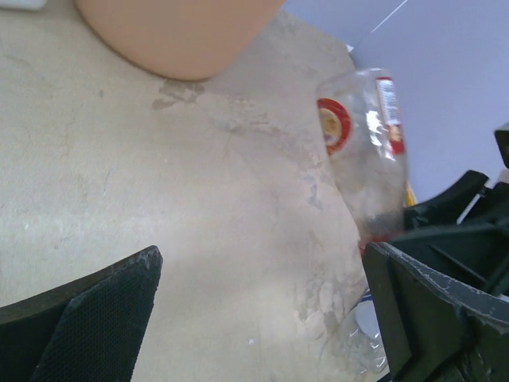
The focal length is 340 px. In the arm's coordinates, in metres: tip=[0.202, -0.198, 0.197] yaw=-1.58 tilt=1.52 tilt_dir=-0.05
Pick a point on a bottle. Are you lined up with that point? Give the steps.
Bottle: pixel (357, 105)
Going straight down, the gripper lands at: (126, 340)
Offset right in the picture ≈ 0.055 m
Offset up in the picture ≈ 0.121 m
Picture right, in the arm's axes = (cos(yaw), sin(yaw)) = (cos(-1.58), sin(-1.58)) = (-0.009, -1.000)
Picture up, in the arm's axes = (-sin(yaw), cos(yaw)) = (1.000, -0.009)
Move = offset right · picture right + offset up · picture up = 0.055 · (-0.009, -1.000) + 0.121 · (1.000, -0.009) = (0.121, -0.056) m
Goal = tip + move = (0.202, -0.198) + (0.121, -0.056) = (0.323, -0.254) m
Distance to move = √(0.121² + (-0.056)²) = 0.133 m
Lined up (within 0.02 m)? 0.133 ≥ 0.02, so no
